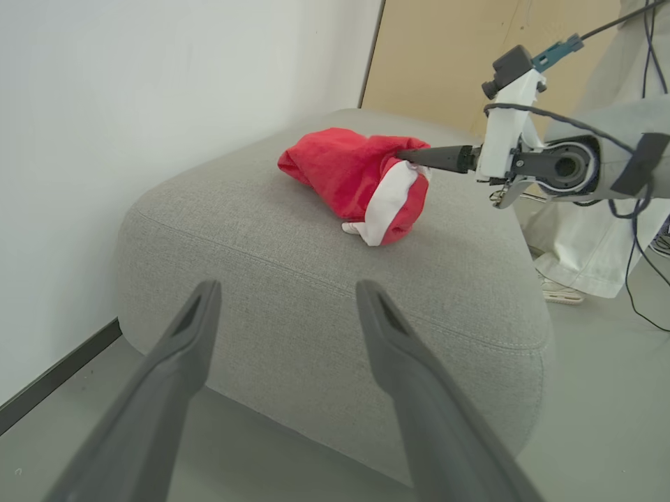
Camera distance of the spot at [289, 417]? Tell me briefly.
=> The estimated depth of the spot at [289, 417] from the camera is 16 inches.
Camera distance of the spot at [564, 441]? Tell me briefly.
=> The estimated depth of the spot at [564, 441] from the camera is 26 inches.
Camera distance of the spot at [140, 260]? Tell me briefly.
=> The estimated depth of the spot at [140, 260] from the camera is 15 inches.
